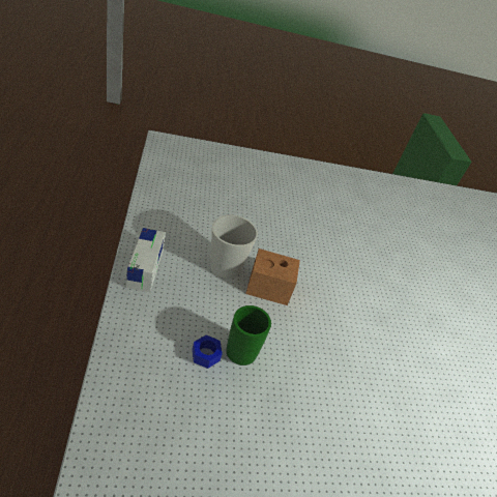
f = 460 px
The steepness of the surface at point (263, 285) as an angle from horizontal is 90°.
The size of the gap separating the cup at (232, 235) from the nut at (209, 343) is 13 cm.
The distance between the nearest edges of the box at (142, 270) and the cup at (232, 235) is 8 cm.
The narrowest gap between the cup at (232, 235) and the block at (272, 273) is 1 cm.
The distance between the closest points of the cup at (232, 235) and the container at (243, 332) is 11 cm.
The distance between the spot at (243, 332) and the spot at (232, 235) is 23 cm.
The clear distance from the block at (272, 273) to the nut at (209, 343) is 12 cm.
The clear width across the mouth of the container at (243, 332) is 5 cm.
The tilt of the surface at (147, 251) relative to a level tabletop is 0°.
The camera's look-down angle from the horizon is 42°.
